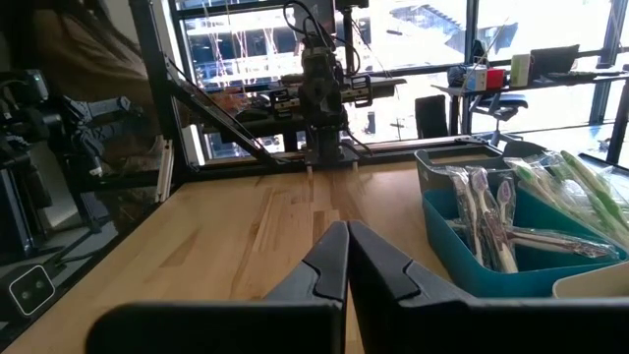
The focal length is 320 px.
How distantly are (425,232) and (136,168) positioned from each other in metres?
0.77

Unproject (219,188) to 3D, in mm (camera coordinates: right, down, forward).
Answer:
(-225, 23, 709)

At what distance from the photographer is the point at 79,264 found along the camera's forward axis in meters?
0.45

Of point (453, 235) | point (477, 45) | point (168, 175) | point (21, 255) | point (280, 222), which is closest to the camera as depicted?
point (453, 235)

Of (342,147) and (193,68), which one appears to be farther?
(193,68)

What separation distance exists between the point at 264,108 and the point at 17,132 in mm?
718

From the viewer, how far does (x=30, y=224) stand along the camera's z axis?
236.2 centimetres

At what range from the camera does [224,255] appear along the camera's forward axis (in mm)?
448

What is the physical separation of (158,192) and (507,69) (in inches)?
97.40

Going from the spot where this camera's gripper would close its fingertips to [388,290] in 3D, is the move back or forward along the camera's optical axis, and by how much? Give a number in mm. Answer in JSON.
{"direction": "back", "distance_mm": 46}

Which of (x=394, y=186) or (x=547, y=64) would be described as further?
(x=547, y=64)

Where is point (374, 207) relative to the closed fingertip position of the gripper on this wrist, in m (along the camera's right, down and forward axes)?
(0.082, 0.033, 0.438)

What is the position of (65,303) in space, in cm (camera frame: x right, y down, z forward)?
(-30.8, 15.1, 38.0)

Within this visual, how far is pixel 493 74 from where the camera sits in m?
2.23

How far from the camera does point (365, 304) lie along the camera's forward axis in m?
0.08

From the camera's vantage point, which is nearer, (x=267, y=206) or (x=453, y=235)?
(x=453, y=235)

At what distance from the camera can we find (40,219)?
245.2cm

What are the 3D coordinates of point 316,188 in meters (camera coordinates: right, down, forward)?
(-0.008, 0.021, 0.653)

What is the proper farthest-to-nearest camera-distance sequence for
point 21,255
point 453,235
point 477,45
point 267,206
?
point 477,45, point 21,255, point 267,206, point 453,235

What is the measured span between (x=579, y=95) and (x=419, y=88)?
1.82 metres

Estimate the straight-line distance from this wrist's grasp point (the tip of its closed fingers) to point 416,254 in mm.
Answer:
331

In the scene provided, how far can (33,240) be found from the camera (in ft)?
7.65

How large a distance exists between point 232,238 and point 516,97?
3409 millimetres

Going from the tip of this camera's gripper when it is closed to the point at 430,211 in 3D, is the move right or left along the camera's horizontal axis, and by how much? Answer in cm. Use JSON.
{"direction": "right", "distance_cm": 12.6}

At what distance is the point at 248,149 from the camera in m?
0.75

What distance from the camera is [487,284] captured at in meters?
0.27

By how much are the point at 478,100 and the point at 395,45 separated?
1.06 meters
